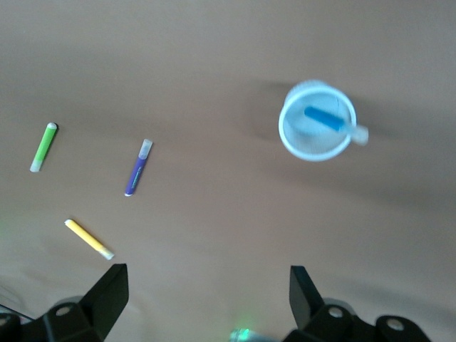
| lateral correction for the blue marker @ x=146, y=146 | left |
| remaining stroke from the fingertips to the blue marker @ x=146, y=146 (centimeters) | 34.7 |
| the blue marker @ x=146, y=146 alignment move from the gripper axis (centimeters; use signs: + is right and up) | -13.7, 6.7 |
